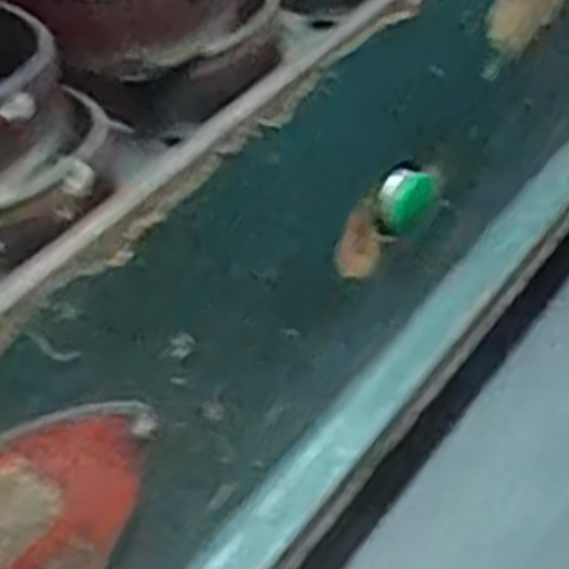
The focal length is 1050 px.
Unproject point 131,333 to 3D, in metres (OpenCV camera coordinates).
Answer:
(-0.061, 0.019, 0.431)

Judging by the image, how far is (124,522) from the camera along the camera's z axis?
0.470m

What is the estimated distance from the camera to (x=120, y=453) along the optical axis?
0.451m

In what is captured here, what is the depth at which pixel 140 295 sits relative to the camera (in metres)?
0.427

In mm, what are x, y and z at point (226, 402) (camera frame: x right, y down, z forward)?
(-27, 55, 503)

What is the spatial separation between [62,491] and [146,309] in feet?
0.256

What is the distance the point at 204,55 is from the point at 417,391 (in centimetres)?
26.1

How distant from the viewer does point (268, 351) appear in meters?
0.518

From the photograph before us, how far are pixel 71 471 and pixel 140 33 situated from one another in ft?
0.645

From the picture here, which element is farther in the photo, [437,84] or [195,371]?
[437,84]

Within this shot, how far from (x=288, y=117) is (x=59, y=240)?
0.397 ft

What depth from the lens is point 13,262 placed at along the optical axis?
404 mm

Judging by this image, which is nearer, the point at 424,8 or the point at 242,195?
the point at 242,195

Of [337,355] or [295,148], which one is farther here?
[337,355]

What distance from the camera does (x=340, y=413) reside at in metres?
0.583

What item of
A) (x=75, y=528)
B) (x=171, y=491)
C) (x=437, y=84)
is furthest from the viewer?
(x=437, y=84)

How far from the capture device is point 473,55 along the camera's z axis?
578 mm

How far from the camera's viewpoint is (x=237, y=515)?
535mm

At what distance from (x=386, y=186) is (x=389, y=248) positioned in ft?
0.116

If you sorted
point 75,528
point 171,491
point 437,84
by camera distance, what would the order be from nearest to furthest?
point 75,528 → point 171,491 → point 437,84

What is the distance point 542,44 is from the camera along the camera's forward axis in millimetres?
639

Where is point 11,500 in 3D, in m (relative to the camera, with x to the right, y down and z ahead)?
(-0.101, 0.081, 0.409)

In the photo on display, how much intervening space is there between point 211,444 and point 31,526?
107mm
